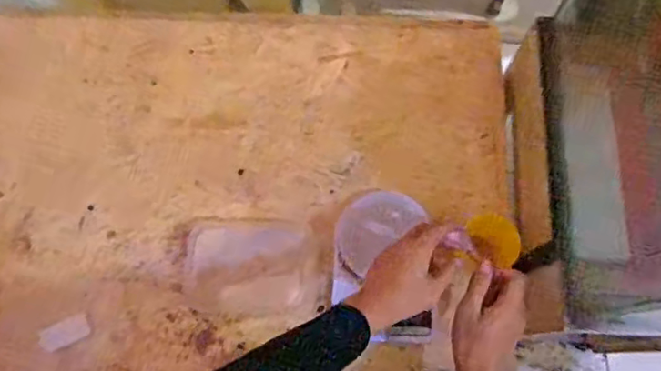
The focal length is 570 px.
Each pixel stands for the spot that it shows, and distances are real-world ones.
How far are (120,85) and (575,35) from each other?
65.6 centimetres

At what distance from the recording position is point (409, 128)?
2.793ft

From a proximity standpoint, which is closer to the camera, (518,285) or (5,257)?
(518,285)

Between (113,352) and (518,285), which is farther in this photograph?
(113,352)

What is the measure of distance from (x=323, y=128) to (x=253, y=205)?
155mm

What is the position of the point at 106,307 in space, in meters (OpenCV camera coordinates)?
(-0.307, 0.168, 0.777)

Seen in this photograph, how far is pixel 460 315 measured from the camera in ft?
1.972

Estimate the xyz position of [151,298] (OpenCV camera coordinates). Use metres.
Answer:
(-0.245, 0.155, 0.776)

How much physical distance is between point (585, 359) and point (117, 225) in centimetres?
118.3

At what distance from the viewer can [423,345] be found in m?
0.750

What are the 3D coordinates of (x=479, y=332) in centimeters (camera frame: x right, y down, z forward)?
(15.4, 15.2, 58.7)

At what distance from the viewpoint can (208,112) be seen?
2.824ft

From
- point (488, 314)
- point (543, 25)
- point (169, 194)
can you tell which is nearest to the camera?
point (488, 314)

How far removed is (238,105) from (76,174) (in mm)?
255

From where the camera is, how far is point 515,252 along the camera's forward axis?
0.698m

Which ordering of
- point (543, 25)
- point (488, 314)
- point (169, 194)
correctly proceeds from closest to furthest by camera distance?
point (488, 314), point (543, 25), point (169, 194)

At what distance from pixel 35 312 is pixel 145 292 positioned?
0.149 metres

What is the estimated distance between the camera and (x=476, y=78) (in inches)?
33.81

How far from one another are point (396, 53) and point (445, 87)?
9.2 cm

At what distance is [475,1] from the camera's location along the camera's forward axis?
1610 millimetres

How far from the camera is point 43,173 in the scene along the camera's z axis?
2.735 feet

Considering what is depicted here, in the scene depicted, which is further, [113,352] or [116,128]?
[116,128]

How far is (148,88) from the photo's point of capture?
2.886 ft
